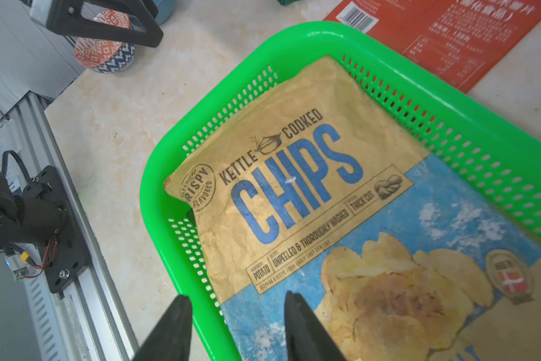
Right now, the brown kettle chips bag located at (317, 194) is 4.7in from the gripper tips.
